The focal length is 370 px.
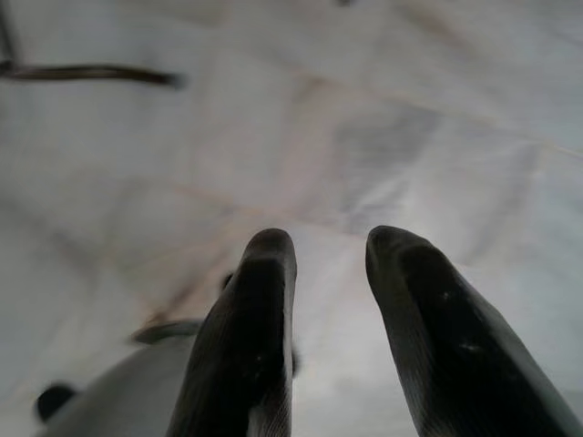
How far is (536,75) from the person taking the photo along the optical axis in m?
0.82

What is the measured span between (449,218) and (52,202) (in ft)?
2.73

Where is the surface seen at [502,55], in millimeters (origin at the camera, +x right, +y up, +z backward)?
(471, 357, -815)

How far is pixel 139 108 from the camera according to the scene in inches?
30.92

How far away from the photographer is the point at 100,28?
0.80 m

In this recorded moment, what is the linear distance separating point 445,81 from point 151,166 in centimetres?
66.1

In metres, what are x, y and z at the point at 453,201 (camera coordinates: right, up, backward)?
(0.336, 0.027, -0.761)

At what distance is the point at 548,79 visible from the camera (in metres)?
0.82

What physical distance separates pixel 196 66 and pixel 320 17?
0.29 m

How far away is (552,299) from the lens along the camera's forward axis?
762 mm

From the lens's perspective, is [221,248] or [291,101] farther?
[291,101]

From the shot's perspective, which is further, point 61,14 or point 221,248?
point 61,14

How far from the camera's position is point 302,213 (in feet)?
2.28

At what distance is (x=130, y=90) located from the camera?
0.79m

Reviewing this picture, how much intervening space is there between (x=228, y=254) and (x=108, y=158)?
348mm

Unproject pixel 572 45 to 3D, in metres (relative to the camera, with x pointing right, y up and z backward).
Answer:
(0.634, 0.381, -0.825)

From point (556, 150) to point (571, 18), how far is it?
307 millimetres

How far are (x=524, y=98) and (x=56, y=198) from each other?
1041 millimetres

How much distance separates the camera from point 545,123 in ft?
2.66

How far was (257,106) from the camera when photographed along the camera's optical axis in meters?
0.78
